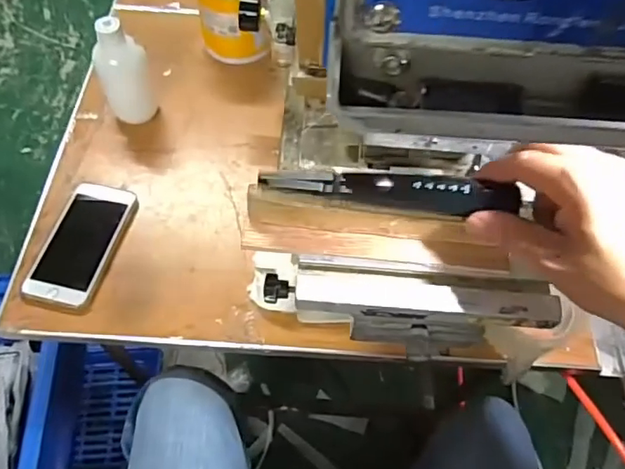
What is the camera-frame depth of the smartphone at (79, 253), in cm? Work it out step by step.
Opposite edges: (110, 186), (49, 303)
True size parallel to the image plane ≈ 15.6 cm
Apparent size = √((110 - 49)² + (303 - 186)²) = 132 px
Focal length ≈ 530 px
Distance = focal length · true size / apparent size = 530 · 15.6 / 132 = 62.6 cm
